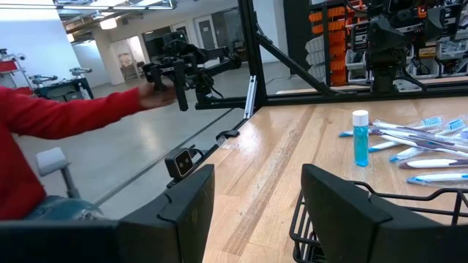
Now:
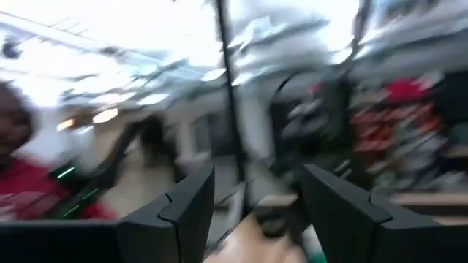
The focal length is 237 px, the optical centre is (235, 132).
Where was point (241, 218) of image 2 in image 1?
[255, 111]
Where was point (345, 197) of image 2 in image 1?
on the gripper
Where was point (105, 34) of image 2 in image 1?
out of view
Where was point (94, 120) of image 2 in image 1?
[95, 32]
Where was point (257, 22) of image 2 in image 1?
out of view
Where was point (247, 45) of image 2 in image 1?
out of view
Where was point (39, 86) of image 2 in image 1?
out of view
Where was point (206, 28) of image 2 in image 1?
out of view
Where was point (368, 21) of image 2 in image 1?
out of view
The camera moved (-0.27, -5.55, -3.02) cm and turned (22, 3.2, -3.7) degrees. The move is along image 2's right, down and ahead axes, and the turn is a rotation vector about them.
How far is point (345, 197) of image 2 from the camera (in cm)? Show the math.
In image 1: it moves with the camera, so can't triangulate
Depth by eye ≈ 7.0 cm
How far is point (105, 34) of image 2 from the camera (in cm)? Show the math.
In image 1: out of view, so can't triangulate
Depth by eye ≈ 358.0 cm
